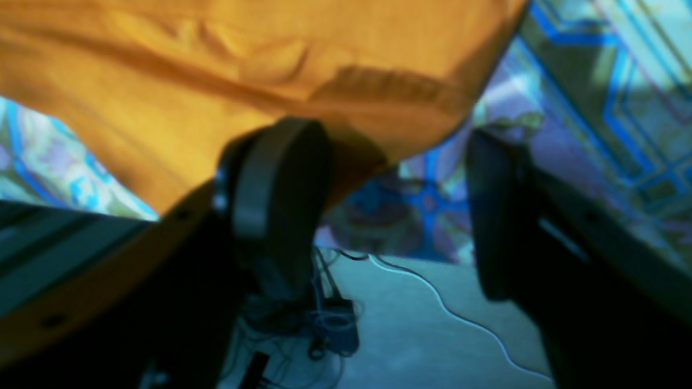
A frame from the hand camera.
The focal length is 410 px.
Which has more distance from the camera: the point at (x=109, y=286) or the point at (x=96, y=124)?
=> It would be the point at (x=96, y=124).
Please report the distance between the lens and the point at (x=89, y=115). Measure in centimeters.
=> It's roughly 14.6 cm from the lens.
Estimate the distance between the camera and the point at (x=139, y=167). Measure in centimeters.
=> Depth: 15.1 cm.
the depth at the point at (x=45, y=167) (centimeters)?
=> Looks like 17.3 cm.
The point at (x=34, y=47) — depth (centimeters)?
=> 14.0 cm.
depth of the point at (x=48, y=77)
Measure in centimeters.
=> Its depth is about 14.4 cm.
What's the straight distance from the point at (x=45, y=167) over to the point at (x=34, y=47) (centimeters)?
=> I get 5.3 cm.
